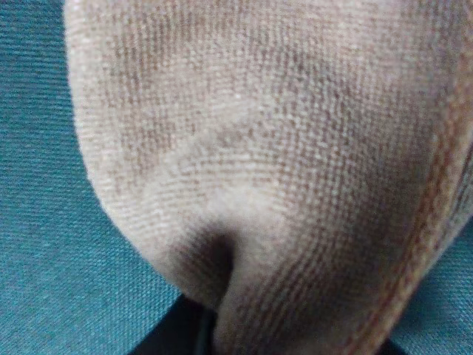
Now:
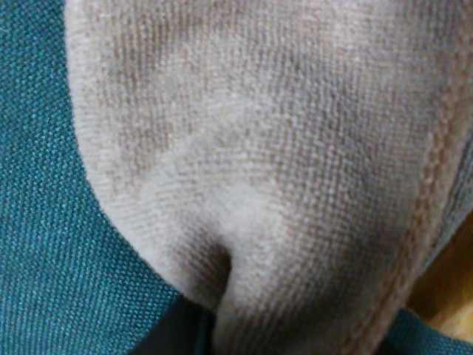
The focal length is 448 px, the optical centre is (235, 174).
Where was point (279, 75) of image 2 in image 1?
moved
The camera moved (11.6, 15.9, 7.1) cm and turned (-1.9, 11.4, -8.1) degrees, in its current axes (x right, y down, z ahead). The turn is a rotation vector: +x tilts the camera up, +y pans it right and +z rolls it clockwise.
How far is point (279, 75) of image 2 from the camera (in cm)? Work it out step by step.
Same point in image 1: it moved, so can't triangulate
Depth by eye ≈ 8.2 cm
